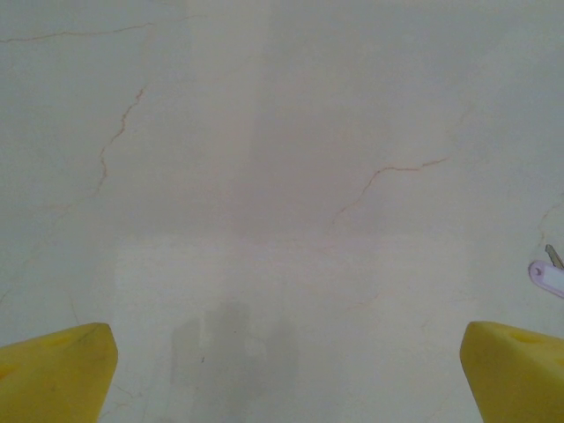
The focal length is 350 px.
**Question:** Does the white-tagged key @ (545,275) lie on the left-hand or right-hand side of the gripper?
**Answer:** Right

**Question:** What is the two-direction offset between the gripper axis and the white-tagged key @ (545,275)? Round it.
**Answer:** 22 centimeters right and 10 centimeters down

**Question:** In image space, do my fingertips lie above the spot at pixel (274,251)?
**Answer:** No

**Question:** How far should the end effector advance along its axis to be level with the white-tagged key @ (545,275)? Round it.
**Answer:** 17 centimeters

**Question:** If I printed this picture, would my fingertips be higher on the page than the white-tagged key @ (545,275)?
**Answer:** No

